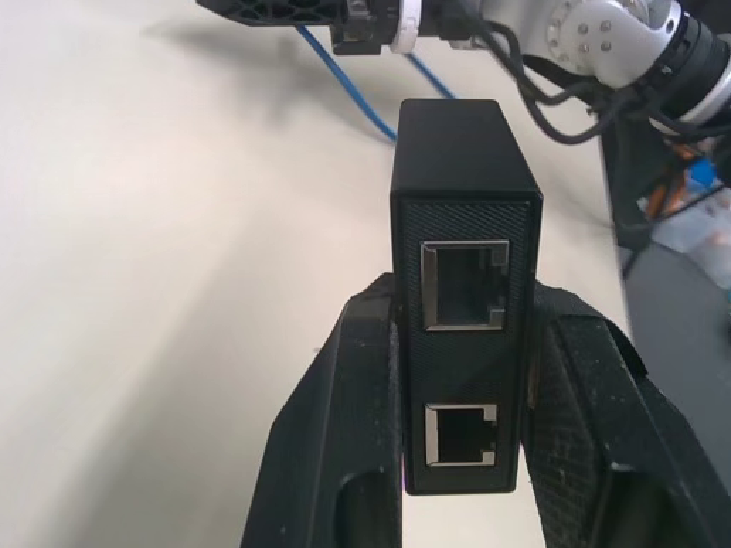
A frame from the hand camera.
What does the box located at (463,281) measure across, in meters? No need to be exact. Answer in a sentence.
It's about 0.02 m across.
i need the depth for the box located at (463,281)
Use meters. No need to be exact. Tell me briefly.
Depth: 0.08 m.
how long is the box located at (463,281) actually, not in the image
Use meters. No need to be exact. Tell me briefly.
Approximately 0.07 m.
